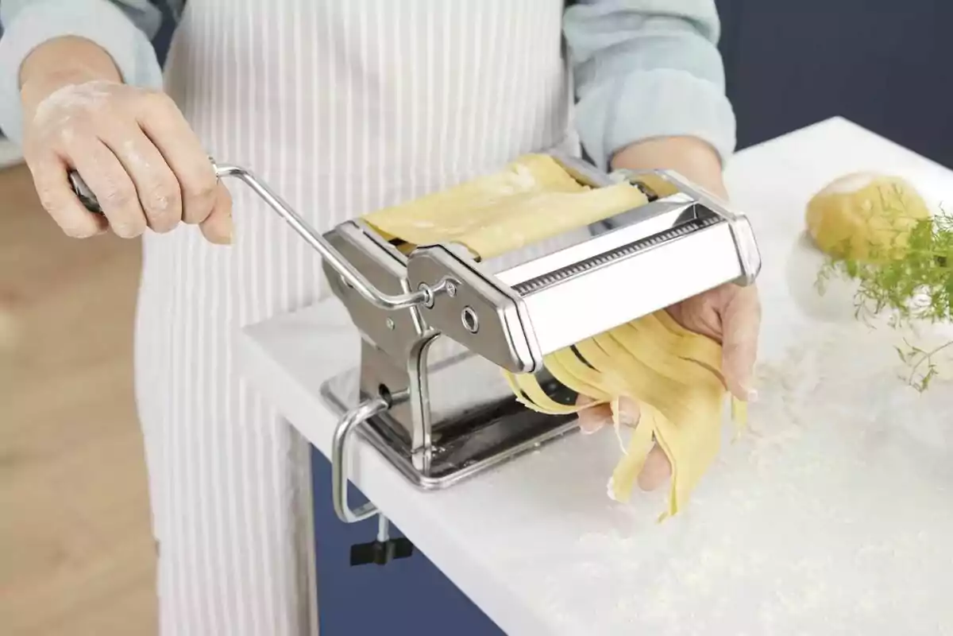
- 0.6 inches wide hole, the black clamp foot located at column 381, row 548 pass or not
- no
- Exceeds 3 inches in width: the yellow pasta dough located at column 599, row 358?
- yes
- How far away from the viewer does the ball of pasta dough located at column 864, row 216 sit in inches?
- 40.8 inches
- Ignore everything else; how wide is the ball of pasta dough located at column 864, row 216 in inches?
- 2.9 inches
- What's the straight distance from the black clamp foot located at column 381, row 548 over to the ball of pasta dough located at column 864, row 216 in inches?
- 14.1 inches
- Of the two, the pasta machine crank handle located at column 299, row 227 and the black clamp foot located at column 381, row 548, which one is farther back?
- the black clamp foot
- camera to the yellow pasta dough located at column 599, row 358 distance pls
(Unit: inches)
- 34.3 inches
